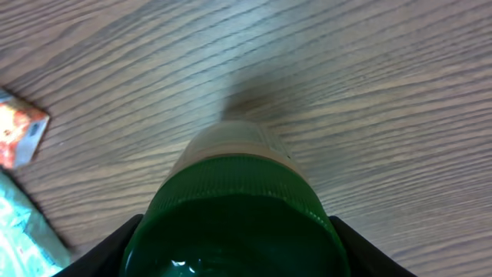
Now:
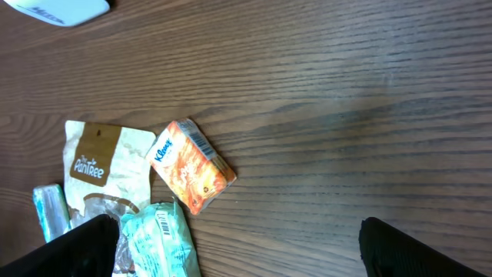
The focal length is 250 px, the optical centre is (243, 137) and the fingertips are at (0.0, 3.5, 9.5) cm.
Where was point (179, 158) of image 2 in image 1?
out of view
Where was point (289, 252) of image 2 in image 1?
[126, 171]
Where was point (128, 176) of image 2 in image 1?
out of view
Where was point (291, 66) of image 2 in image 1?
out of view
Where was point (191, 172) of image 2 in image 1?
out of view
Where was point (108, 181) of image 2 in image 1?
out of view
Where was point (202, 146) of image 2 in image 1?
out of view
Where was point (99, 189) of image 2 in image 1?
out of view
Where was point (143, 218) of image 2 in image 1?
out of view
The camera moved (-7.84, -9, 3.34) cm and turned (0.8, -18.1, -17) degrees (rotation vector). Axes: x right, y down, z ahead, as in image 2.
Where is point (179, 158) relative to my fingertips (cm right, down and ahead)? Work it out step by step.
Same point in image 1: out of view, so can't triangulate
Estimated depth ≈ 22.1 cm
Right of the camera = (x - centre x) * depth / focal length = (179 - 243) * 22.1 / 250 = -5.7 cm
Down from the camera = (y - centre y) * depth / focal length = (158 - 137) * 22.1 / 250 = 1.9 cm
From the fingertips = (right, down, depth) - fingertips = (-5.7, 1.9, 22.1) - (0.0, 3.5, 9.5) = (-5.7, -1.6, 12.6) cm
Would the fingertips close on that exact spot? no
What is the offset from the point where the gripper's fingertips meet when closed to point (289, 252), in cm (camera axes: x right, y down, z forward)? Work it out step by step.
Same point in image 1: (126, 171)
Lens distortion: small
Corrected for the turn = (126, 171) rotated by (-0.8, 18.1, 17) degrees = (207, 150)
Shift in y = 150 - 252 = -102 px
Pixels from centre = 150 - 137 = 13 px
Depth = (focal length * move down - pixels from centre * move ahead) / shift = (250 * (-9) - 13 * 3.34) / (-102) = (-2250 - 43.42) / (-102) = -2293.42 / (-102) = 22.5 cm
Right of the camera ≈ 4.1 cm
Down from the camera ≈ 10.5 cm
From the fingertips = (right, down, depth) - fingertips = (4.1, 10.5, 22.5) - (0.0, 3.5, 9.5) = (4.1, 7.0, 13.0) cm
Would the fingertips close on that exact spot? no
